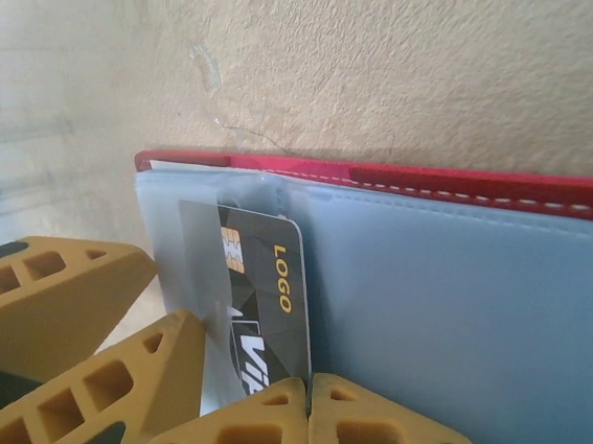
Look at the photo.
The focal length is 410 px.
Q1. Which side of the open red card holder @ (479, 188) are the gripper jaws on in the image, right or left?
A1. left

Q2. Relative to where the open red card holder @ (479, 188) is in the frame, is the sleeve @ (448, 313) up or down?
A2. down

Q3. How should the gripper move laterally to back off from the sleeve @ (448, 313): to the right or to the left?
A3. left

